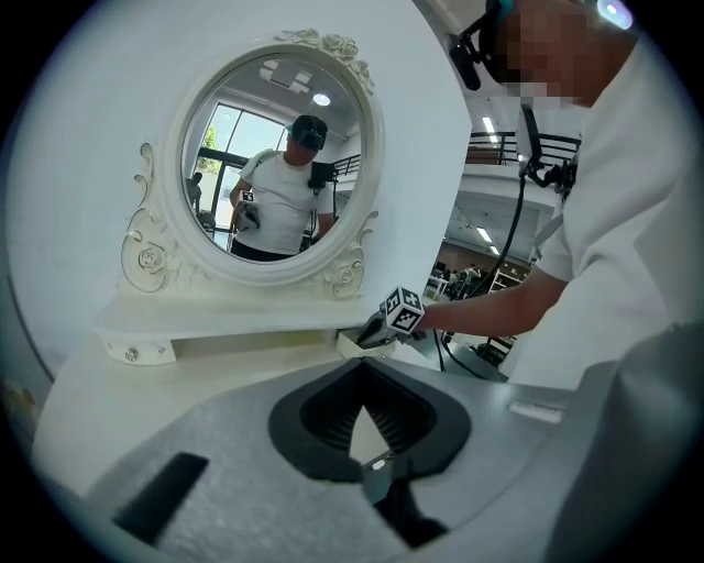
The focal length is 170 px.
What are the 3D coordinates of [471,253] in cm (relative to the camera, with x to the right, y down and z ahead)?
(345.0, -80.3, 433.2)

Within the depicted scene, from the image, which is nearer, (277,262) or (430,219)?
(277,262)

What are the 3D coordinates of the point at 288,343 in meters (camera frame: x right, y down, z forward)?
(-0.188, 0.179, 0.433)

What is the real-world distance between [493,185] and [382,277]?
3.07 meters

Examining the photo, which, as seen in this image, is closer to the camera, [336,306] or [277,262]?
[277,262]

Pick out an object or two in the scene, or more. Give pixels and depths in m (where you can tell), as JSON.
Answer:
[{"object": "oval mirror", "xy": [270, 166]}, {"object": "drawer", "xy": [350, 344], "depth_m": 0.432}]

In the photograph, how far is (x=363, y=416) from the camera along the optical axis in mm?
293

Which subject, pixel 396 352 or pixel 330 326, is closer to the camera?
pixel 330 326

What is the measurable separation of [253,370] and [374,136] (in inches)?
27.61

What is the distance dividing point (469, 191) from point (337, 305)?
3.30 meters

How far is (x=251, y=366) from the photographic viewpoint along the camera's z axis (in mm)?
317

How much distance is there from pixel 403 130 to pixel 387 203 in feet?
0.98

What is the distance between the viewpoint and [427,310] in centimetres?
37.0

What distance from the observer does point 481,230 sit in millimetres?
3798

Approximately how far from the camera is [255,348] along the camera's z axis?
0.37m

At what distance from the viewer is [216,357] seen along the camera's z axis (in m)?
0.29

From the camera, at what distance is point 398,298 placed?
360mm

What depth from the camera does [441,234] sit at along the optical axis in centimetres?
98.2
